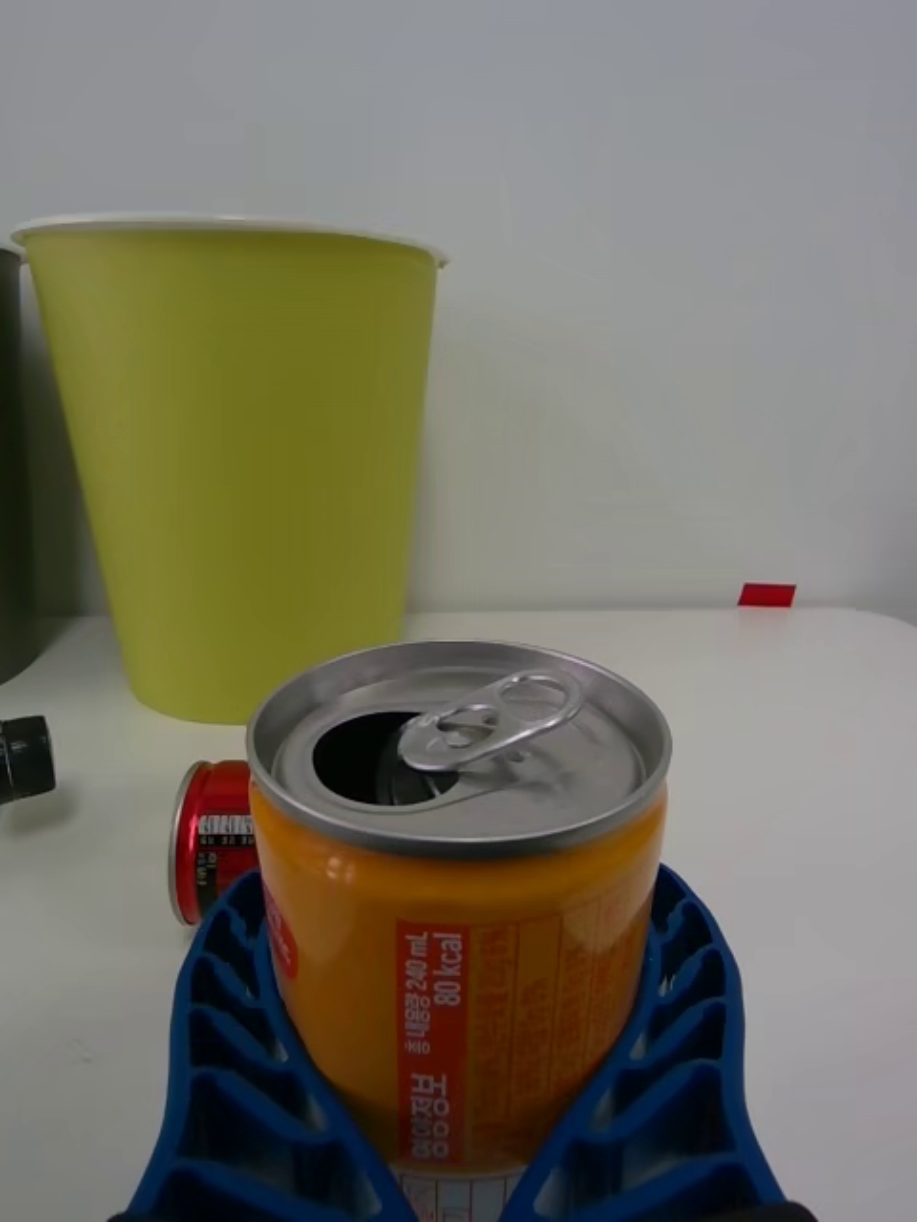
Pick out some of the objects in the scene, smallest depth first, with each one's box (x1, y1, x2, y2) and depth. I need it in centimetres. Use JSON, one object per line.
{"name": "red can", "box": [168, 760, 258, 926], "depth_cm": 22.2}
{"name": "yellow-green bucket", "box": [13, 218, 443, 722], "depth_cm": 31.9}
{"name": "red tape piece", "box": [737, 582, 797, 609], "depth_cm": 59.1}

